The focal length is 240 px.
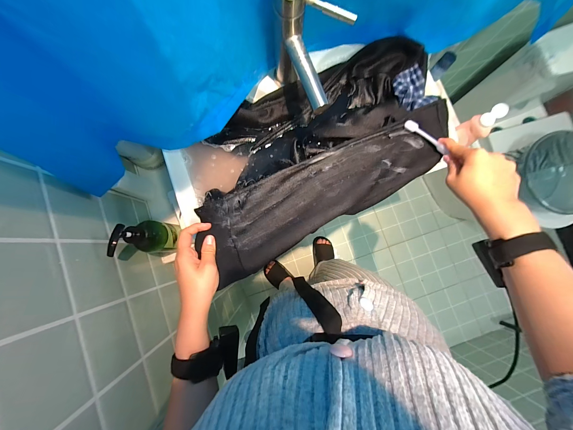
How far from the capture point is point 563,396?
22.7cm

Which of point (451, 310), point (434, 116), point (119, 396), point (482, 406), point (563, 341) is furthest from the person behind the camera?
point (451, 310)

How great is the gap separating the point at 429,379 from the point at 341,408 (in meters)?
0.072

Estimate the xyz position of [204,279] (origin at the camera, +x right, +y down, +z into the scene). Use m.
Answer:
(-0.121, 0.097, 0.360)

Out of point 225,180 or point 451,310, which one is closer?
point 225,180

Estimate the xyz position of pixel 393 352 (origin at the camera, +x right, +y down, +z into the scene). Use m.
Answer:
(0.095, 0.122, 0.214)

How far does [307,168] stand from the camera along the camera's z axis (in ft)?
1.486

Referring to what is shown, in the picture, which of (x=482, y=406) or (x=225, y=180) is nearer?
(x=482, y=406)

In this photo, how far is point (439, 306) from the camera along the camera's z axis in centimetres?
131.2

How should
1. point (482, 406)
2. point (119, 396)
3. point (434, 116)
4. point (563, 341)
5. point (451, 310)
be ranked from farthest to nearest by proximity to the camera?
point (451, 310)
point (434, 116)
point (119, 396)
point (563, 341)
point (482, 406)

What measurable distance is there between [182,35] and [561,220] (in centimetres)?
151.0

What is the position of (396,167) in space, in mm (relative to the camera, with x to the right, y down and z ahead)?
(205, -89, 452)

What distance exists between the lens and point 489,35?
0.717 m

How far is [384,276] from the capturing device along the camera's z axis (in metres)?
1.334

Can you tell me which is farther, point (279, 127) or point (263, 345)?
point (279, 127)

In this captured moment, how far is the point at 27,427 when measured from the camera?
0.849 feet

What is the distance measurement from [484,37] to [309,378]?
101.8cm

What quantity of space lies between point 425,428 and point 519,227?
0.920 ft

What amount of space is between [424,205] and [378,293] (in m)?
1.151

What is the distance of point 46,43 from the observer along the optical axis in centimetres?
22.5

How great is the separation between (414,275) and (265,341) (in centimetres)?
121.1

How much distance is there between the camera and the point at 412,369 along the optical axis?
19.5 centimetres

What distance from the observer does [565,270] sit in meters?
0.279
